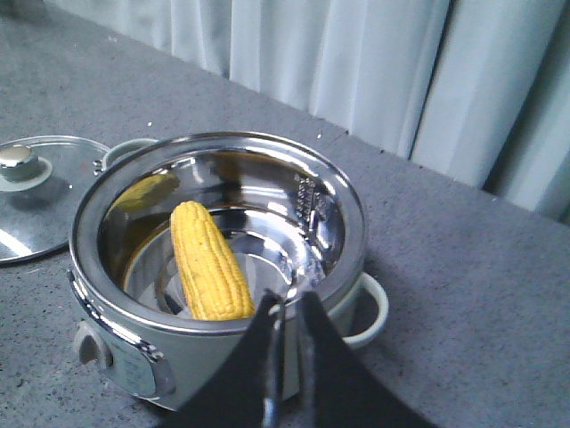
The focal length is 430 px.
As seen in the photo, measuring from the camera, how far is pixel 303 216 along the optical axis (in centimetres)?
43.8

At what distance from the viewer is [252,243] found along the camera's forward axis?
462mm

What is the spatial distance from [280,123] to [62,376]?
1.578ft

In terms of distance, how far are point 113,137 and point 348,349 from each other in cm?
65.5

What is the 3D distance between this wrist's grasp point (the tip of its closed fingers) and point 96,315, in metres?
0.229

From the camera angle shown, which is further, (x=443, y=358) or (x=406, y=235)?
(x=406, y=235)

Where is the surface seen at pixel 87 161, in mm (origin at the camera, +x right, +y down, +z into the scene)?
(-282, -60, 615)

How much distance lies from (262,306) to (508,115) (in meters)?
0.572

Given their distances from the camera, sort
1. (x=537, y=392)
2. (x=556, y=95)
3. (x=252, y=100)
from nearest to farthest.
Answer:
1. (x=537, y=392)
2. (x=556, y=95)
3. (x=252, y=100)

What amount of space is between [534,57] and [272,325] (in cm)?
56.8

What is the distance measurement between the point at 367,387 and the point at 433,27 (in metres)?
0.575

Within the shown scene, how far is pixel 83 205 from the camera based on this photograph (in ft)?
1.152

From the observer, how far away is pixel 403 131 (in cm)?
65.3

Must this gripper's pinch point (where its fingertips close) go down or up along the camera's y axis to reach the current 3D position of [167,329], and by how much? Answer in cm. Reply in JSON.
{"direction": "down", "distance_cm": 4.7}

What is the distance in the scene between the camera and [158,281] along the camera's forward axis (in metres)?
0.410

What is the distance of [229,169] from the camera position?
1.486ft

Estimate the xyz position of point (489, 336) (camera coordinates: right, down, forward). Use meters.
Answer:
(0.202, 0.133, 0.443)

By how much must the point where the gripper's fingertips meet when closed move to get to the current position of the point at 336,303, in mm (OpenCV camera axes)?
(33, 38, 192)

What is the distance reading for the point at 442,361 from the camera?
1.376 feet

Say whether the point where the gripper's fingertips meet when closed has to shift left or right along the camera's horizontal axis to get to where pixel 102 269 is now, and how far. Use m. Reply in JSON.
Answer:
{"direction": "left", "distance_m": 0.134}

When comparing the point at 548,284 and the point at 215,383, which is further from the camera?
the point at 548,284

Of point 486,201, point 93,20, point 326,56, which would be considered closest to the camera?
point 486,201

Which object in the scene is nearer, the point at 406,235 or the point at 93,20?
the point at 406,235

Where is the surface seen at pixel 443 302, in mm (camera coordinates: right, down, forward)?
(167, 106, 472)

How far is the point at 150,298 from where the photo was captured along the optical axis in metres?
0.395

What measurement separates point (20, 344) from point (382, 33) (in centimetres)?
54.7

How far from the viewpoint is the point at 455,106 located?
592 mm
